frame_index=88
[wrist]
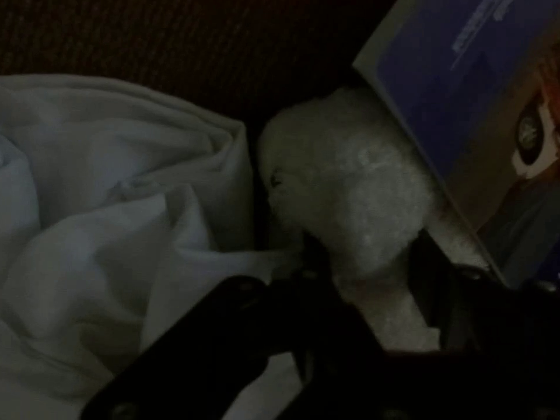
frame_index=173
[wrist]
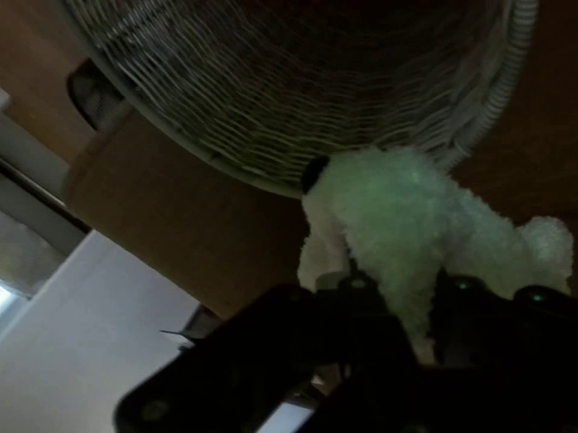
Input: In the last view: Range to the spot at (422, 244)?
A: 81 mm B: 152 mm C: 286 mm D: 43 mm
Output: B
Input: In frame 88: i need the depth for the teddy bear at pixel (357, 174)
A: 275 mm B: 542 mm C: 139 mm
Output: C
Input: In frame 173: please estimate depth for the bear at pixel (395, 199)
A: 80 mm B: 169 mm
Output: B
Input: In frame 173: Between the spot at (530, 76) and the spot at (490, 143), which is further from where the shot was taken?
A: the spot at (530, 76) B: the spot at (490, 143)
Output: B
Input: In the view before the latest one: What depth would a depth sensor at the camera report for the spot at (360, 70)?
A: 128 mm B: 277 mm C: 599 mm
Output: A
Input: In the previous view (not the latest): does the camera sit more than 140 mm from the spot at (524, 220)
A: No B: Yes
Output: B
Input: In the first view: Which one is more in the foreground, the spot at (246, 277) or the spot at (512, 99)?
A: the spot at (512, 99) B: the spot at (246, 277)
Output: B
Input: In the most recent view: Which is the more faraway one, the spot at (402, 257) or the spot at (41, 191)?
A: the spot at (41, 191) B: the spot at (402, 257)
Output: A
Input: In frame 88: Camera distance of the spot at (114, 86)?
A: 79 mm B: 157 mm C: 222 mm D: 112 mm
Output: B
